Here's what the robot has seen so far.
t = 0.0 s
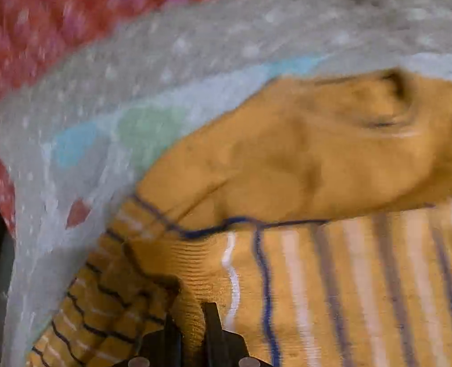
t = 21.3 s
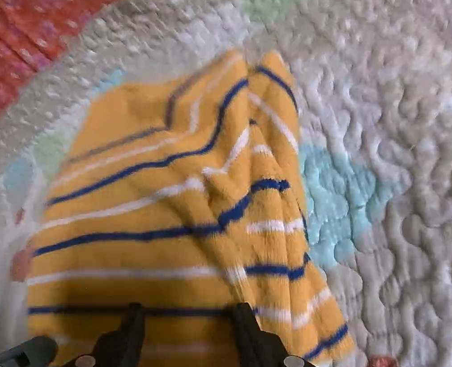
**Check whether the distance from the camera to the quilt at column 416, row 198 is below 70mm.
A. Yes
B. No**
B

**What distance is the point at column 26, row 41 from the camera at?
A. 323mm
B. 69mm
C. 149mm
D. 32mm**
A

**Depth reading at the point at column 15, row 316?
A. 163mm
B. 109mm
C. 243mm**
C

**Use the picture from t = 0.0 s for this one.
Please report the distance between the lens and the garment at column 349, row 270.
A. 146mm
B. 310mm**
A

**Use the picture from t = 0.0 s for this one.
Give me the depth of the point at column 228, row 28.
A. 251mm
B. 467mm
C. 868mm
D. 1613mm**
A

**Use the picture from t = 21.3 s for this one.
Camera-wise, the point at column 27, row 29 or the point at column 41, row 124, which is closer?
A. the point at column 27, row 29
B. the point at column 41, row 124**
A

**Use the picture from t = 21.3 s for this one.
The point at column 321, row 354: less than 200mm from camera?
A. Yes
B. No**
A

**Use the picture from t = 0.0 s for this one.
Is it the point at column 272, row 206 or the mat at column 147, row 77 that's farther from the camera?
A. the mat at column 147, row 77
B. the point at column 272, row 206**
A

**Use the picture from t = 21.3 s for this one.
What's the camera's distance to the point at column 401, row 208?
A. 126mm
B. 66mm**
A

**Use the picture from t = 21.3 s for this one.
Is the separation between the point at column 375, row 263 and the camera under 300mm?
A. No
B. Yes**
B

